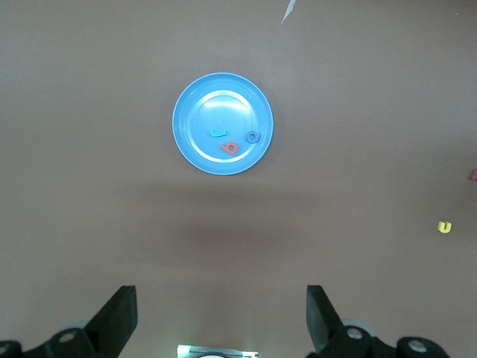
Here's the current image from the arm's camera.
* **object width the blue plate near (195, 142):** 8 inches
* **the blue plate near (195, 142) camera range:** 23 inches
